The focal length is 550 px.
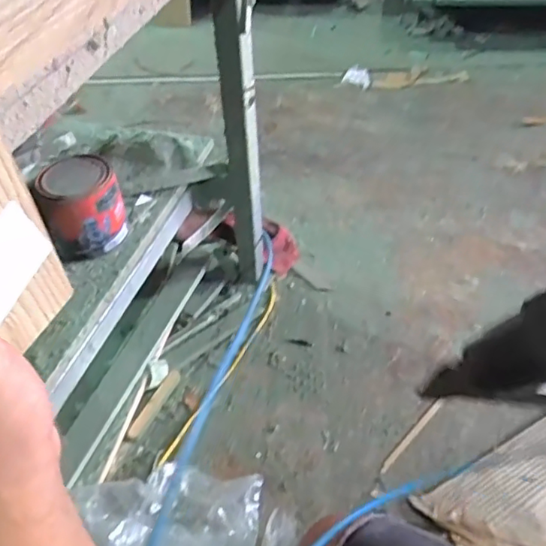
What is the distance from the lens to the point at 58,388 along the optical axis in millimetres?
685

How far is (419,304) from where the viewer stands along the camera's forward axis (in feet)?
3.65

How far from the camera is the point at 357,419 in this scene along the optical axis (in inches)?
37.41

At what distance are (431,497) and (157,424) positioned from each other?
1.449 ft

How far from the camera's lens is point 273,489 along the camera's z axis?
0.88 meters

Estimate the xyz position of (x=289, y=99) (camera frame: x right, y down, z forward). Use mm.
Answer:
(50, -527, 1644)

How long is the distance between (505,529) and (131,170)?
0.76 meters

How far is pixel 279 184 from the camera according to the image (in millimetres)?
1347

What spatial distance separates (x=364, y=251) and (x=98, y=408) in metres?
0.64

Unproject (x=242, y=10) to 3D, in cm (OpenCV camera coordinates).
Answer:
(-4.1, -35.5, 71.7)

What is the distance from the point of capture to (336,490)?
880 millimetres

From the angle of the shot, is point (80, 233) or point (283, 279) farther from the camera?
point (283, 279)

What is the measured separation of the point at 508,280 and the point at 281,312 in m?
0.46

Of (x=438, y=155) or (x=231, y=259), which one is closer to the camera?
(x=231, y=259)

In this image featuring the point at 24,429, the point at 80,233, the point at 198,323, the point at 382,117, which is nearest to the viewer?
the point at 24,429

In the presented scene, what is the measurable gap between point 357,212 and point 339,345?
1.244ft

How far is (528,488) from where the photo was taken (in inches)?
34.13

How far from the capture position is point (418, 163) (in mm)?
1441

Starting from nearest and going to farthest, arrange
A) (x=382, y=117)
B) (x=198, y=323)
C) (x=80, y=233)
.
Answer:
1. (x=80, y=233)
2. (x=198, y=323)
3. (x=382, y=117)

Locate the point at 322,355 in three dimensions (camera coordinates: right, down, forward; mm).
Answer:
(90, 150, 1036)

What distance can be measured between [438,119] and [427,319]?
0.80 metres

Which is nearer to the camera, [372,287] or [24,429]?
[24,429]

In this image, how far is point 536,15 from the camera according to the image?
1783 millimetres
